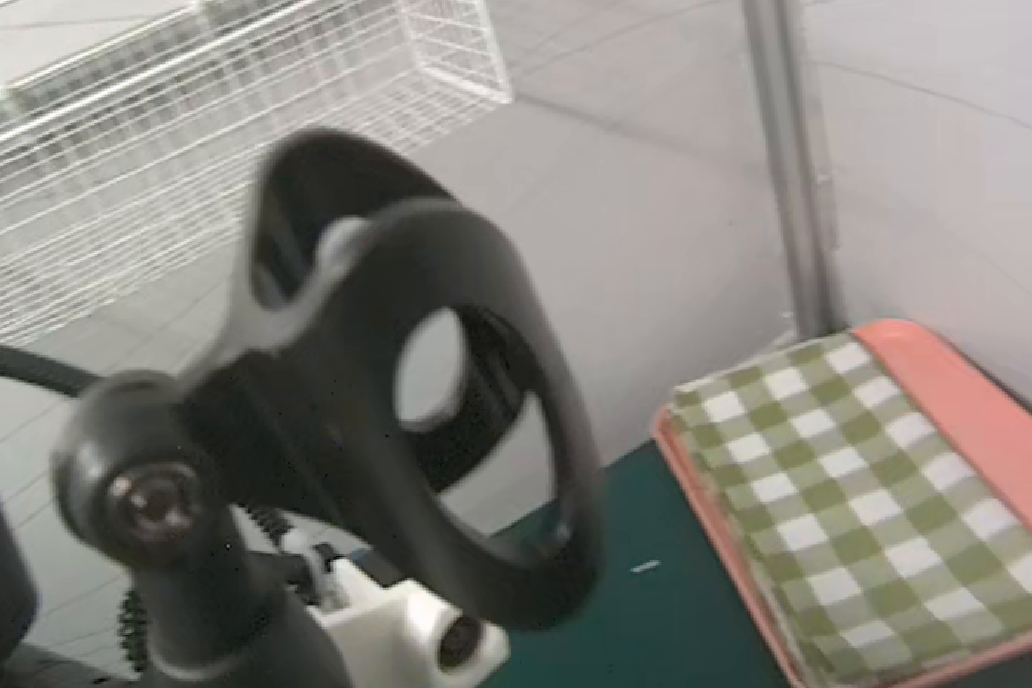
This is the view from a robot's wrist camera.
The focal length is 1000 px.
the green checked cloth width across - 0.15 m
